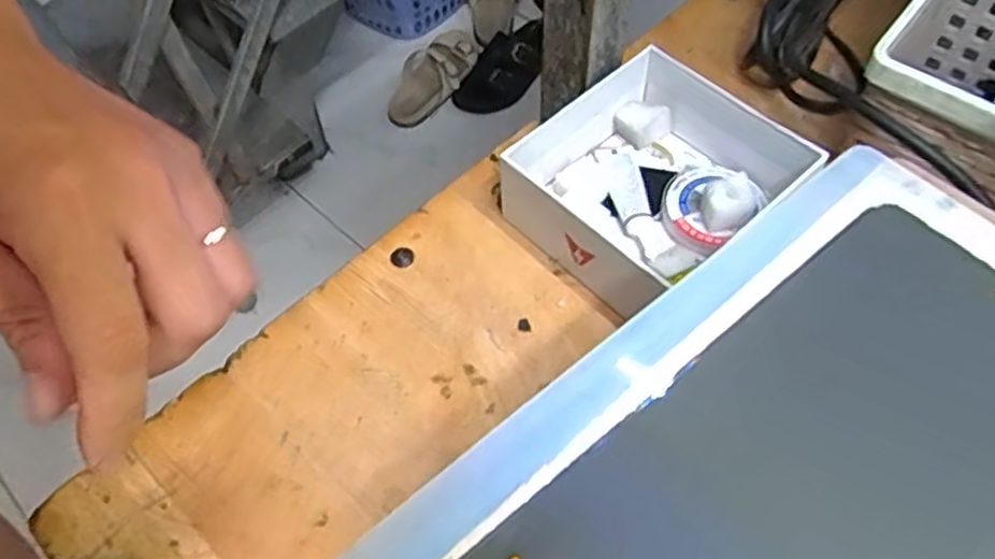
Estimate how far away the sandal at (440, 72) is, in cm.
147.3
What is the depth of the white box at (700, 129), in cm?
35.2
